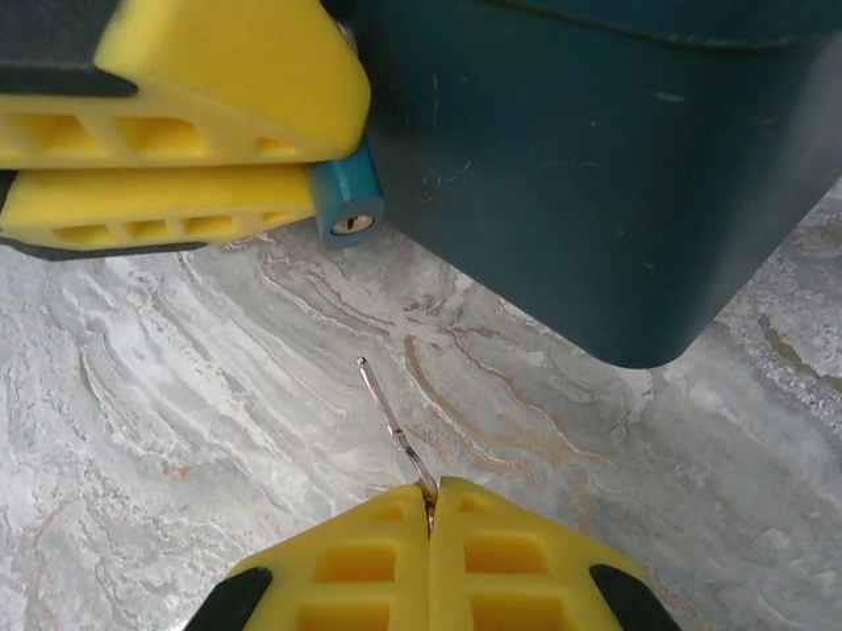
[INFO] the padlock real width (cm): 1.2
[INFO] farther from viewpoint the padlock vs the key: key
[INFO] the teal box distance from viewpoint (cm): 7.1
